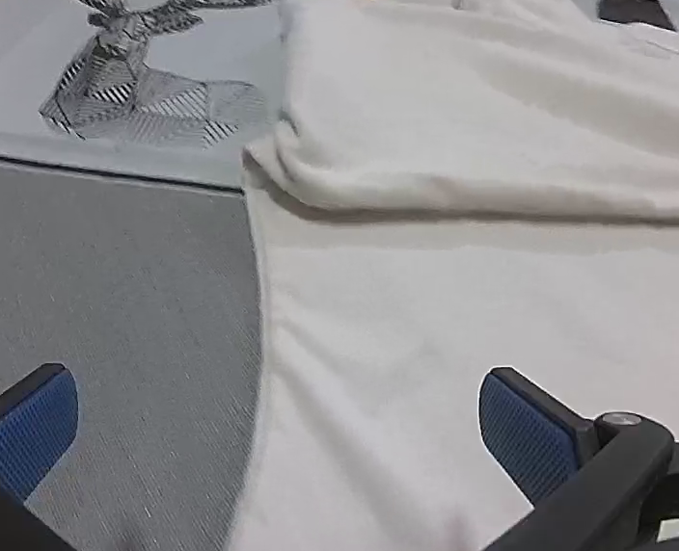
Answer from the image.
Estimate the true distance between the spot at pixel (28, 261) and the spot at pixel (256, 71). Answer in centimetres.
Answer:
About 16.8 centimetres.
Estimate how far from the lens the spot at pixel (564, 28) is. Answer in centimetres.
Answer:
About 39.9 centimetres.
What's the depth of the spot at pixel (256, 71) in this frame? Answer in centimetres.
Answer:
About 38.4 centimetres.
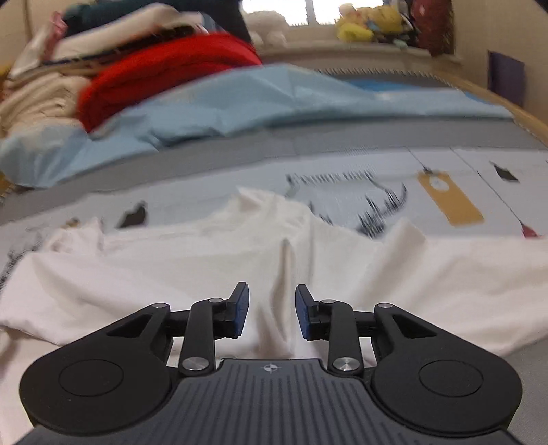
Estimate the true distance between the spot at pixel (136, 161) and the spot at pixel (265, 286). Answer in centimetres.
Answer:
About 49.7 centimetres.
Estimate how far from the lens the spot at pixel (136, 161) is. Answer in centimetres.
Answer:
About 53.3 centimetres.
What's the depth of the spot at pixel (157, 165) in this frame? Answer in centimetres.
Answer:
About 48.3 centimetres.
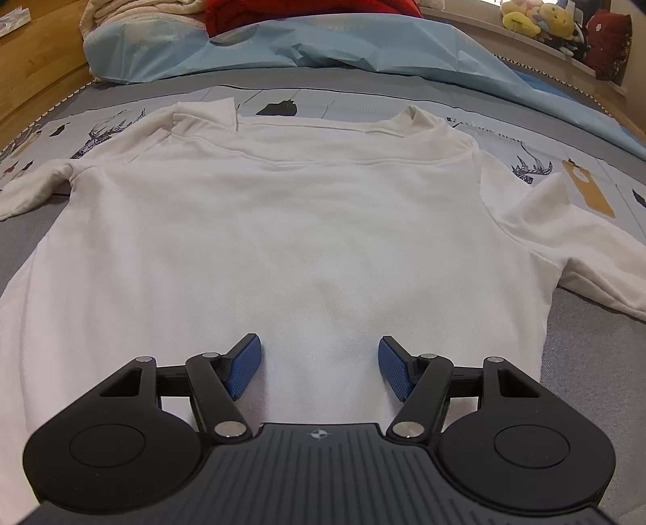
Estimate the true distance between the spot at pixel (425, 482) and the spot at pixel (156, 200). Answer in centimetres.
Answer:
About 29.1 centimetres.
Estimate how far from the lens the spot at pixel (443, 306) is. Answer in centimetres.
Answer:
About 18.0 centimetres.
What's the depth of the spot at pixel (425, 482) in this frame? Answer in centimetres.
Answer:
About 4.1 centimetres.
